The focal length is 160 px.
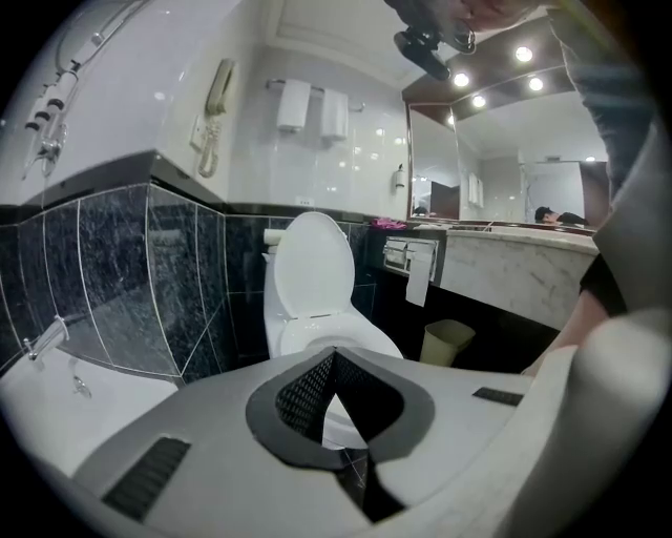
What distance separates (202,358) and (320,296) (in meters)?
0.486

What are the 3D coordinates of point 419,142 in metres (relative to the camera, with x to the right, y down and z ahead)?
(0.674, -0.996, 0.979)

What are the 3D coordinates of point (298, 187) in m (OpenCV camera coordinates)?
(-0.191, -0.428, 0.786)

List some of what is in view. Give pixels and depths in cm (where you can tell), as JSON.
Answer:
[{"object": "raised lid", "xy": [313, 263], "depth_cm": 66.9}, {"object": "small bin", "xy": [448, 340]}, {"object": "wall phone", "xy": [216, 105]}]

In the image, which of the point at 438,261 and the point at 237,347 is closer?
the point at 438,261

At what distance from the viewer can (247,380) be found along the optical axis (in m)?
0.061

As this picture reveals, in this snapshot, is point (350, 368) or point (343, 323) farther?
point (343, 323)

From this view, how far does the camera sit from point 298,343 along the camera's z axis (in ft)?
1.602

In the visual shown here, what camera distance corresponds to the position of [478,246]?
0.410m

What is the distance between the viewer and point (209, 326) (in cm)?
46.2

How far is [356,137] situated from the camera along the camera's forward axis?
83.6 centimetres

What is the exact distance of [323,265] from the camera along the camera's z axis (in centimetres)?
68.8

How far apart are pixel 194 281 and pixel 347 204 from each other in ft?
2.730

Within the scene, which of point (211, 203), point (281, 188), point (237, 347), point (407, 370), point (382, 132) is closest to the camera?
point (407, 370)

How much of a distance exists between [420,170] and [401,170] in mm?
224

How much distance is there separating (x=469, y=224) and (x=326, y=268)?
101.9 centimetres

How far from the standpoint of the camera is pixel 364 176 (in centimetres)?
91.4

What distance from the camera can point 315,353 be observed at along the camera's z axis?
0.096 metres
